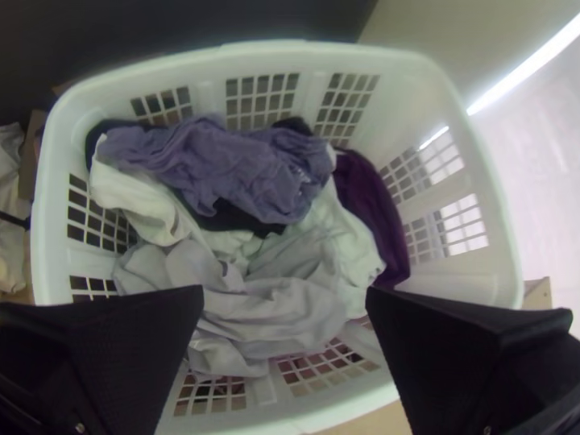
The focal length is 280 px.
**Identify the one closer to the camera: pixel (126, 266) or pixel (290, 109).**
pixel (126, 266)

**Order pixel (91, 274) and pixel (184, 200) by distance to the camera: which is closest?**
pixel (91, 274)

**Depth of the purple-blue cloth located at (229, 165) from the viewer, in mm? Digits only.**
359

**Is pixel (272, 138) or pixel (292, 72) the nearer one?**
pixel (292, 72)

**distance from camera to the laundry basket located at (447, 105), in mm? Digits only.**
356

**Guess how far pixel (392, 87) is from the lens. Measure in mm. Digits only.**
394

